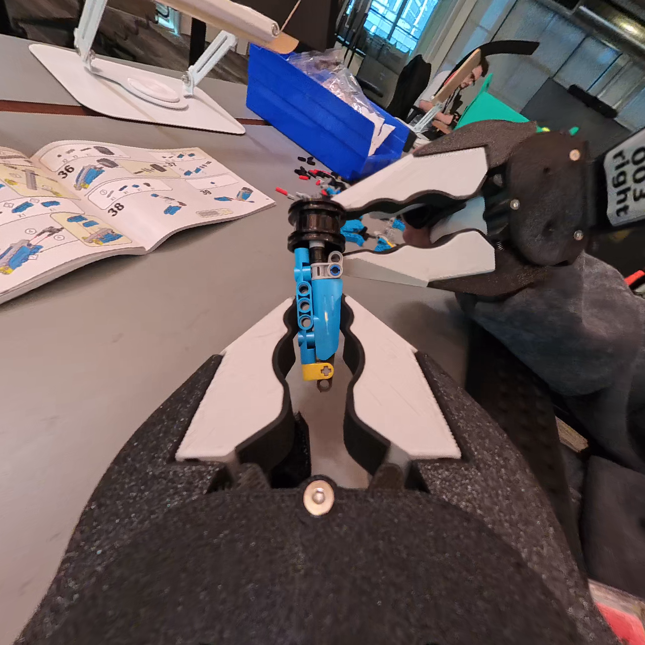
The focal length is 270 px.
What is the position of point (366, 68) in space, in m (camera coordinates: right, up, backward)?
(0.724, 4.196, -4.469)

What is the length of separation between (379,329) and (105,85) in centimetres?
49.2

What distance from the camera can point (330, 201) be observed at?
133mm

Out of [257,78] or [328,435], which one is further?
[257,78]

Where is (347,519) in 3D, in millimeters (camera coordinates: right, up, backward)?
(4, -35, -49)

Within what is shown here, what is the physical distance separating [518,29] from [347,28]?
3.790 metres

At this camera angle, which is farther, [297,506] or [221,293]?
[221,293]

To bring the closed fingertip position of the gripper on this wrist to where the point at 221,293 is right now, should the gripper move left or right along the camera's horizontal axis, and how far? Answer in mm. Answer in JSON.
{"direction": "left", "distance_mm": 84}

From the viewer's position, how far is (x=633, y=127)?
4.258m

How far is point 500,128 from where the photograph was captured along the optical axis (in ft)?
0.482

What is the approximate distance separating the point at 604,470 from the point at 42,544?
39.7 centimetres

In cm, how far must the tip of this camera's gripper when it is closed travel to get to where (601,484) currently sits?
30.4

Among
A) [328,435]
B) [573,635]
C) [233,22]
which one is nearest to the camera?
[573,635]

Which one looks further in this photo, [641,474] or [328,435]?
[641,474]

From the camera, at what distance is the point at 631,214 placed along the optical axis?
0.134 metres

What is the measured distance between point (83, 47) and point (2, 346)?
1.343ft

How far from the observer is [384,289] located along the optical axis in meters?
0.334

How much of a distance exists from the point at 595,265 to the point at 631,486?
19.8cm

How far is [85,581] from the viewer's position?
45mm

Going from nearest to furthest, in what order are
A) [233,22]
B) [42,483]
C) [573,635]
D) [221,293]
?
[573,635]
[42,483]
[221,293]
[233,22]

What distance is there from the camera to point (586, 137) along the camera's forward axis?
4.293 m

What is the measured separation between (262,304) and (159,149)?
9.71 inches

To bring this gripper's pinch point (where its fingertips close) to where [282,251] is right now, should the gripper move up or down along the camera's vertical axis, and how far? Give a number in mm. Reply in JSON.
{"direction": "up", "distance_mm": 62}

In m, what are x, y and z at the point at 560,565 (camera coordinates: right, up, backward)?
(0.041, -0.042, -0.047)

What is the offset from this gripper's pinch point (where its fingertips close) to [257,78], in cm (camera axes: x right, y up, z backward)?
(-12.0, 43.3, -34.3)

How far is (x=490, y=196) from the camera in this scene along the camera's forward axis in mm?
161

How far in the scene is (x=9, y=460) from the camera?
117mm
